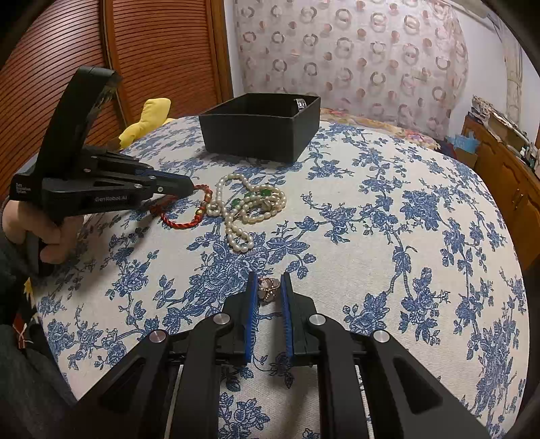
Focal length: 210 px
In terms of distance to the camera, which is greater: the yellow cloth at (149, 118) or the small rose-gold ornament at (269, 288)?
The yellow cloth

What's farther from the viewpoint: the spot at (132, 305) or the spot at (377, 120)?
The spot at (377, 120)

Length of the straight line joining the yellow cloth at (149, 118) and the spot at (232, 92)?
Approximately 69.5 inches

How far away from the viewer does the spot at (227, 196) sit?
Approximately 7.8 inches

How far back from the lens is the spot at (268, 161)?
Approximately 9.3 inches

